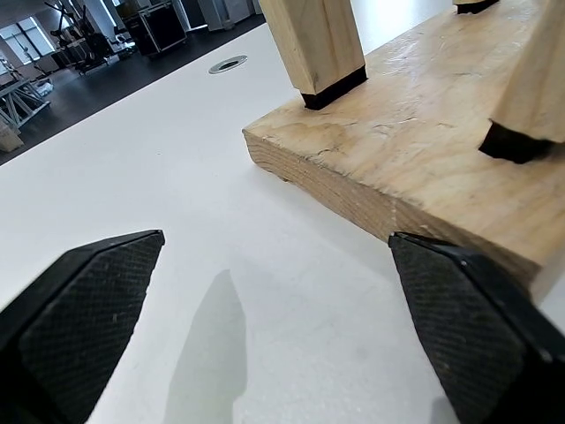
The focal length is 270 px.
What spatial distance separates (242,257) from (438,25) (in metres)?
0.238

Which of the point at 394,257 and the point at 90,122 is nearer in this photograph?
the point at 394,257

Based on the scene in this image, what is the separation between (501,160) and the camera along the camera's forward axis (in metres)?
0.091

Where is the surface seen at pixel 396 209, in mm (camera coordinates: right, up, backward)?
(42, 6, -97)

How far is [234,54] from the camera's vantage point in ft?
1.308

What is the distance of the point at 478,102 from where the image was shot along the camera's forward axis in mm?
116

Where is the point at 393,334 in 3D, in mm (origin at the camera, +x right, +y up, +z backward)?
(36, -35, -86)

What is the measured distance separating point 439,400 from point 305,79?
0.515ft

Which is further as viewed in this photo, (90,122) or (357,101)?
(90,122)

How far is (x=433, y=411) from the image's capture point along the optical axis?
71mm

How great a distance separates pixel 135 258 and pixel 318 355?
66 mm

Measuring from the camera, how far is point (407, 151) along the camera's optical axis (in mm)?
109

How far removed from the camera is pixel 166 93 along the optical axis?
349 mm

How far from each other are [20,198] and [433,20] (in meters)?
0.390

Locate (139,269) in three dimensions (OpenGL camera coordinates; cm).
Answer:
(-4.5, -1.4, -8.4)

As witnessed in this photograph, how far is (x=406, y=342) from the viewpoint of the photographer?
8.3 cm

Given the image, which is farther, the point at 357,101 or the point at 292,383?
the point at 357,101

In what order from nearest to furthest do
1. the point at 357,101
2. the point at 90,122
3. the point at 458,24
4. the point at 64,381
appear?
the point at 64,381 < the point at 357,101 < the point at 458,24 < the point at 90,122

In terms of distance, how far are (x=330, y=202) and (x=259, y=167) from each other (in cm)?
6.6

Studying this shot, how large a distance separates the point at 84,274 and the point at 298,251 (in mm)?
78

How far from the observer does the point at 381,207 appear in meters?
0.102

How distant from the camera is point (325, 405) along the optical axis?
0.256 feet

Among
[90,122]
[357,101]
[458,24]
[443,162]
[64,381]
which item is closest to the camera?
[64,381]
